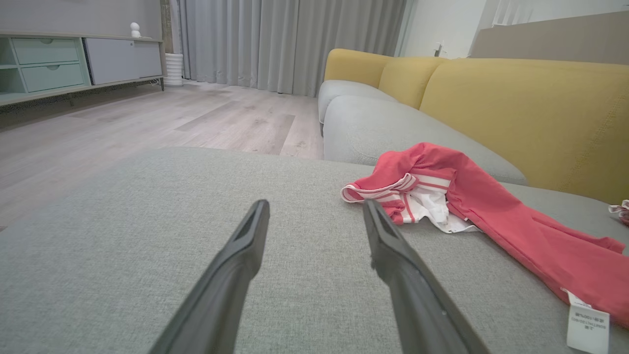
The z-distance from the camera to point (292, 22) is 10.0 feet.
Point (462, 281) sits 0.7 feet from the camera.
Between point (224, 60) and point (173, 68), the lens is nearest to point (173, 68).
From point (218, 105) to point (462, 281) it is 8.1 feet.
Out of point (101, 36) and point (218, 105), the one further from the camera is point (218, 105).
